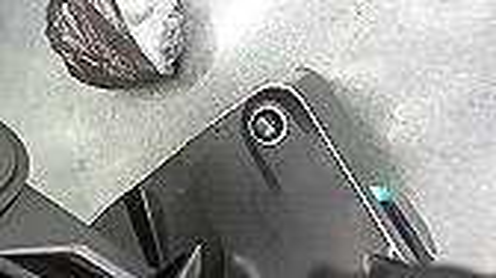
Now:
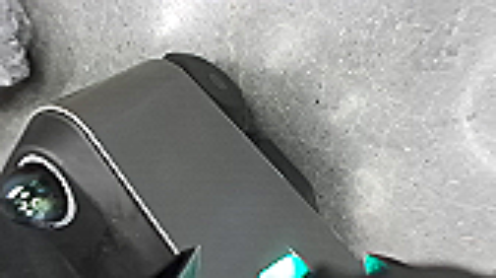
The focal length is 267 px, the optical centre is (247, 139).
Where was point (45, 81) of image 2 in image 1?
[181, 70]
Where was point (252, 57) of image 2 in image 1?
[349, 78]
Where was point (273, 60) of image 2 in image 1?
[364, 83]
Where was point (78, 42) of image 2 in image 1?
[216, 48]
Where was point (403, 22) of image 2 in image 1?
[464, 72]
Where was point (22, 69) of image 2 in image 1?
[171, 60]
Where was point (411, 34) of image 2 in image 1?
[470, 80]
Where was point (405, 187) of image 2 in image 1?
[448, 188]
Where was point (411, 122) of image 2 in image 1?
[460, 141]
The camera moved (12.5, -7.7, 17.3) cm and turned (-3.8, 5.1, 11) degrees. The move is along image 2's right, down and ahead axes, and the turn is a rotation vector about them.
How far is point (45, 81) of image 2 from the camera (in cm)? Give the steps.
In image 1: (181, 70)
Lens distortion: small
With the camera's turn undone = (181, 70) rotated by (3.8, -5.1, -11) degrees = (139, 66)
Shift in x = 139 - 45 = 94 px
Pixels from centre = 139 - 247 = -108 px
Depth = (focal length * move right - pixels from centre * move ahead) / shift = (267 * 12.5 - (-108) * 17.3) / 94 = (3337.5 - (-1868.4)) / 94 = 5205.9 / 94 = 55.4 cm
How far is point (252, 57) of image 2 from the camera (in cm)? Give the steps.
In image 1: (349, 78)
Lens distortion: small
With the camera's turn undone = (349, 78) rotated by (3.8, -5.1, -11) degrees = (310, 45)
Shift in x = 310 - 252 = 58 px
Pixels from centre = 310 - 247 = 63 px
Depth = (focal length * move right - pixels from centre * move ahead) / shift = (267 * 12.5 - 63 * 17.3) / 58 = (3337.5 - 1089.9) / 58 = 2247.6 / 58 = 38.8 cm
